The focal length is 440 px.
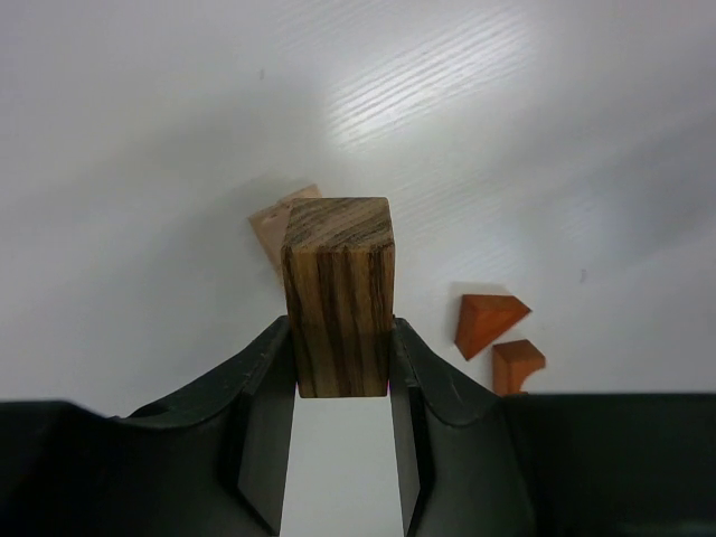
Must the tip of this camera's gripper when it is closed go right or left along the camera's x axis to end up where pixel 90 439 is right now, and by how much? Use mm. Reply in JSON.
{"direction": "left", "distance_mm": 19}

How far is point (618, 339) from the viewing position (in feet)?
1.169

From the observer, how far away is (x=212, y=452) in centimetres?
6.4

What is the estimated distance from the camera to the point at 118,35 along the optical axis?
252mm

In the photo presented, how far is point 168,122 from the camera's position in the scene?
0.884ft

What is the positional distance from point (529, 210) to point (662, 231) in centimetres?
11.0

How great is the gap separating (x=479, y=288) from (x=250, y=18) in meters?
0.235

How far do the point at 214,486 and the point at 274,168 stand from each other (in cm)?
24.4

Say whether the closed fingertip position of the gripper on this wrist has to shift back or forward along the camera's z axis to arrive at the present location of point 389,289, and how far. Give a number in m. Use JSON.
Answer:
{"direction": "back", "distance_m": 0.029}

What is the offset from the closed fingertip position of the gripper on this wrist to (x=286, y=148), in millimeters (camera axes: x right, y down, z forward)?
(-42, -96, 133)

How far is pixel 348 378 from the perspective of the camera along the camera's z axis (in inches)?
5.42

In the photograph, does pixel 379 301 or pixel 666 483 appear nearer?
pixel 666 483

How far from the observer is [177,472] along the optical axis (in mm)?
54

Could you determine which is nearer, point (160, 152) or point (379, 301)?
point (379, 301)

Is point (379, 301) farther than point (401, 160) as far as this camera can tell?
No

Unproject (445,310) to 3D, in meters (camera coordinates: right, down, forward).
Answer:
(0.063, 0.031, 0.331)

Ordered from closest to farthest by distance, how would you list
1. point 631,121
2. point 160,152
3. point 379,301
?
point 379,301
point 160,152
point 631,121

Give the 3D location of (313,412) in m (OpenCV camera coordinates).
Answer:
(-0.038, 0.114, 0.347)

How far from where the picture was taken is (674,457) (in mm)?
31

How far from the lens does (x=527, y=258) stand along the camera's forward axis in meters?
0.325

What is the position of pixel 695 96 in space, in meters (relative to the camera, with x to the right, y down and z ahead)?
(0.230, -0.119, 0.300)

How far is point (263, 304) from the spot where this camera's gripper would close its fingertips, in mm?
177

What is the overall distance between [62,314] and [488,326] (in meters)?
0.296

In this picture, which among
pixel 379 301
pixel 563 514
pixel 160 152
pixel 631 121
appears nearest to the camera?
pixel 563 514

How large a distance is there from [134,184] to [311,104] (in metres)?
0.124

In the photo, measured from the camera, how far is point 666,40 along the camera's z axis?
0.286 m
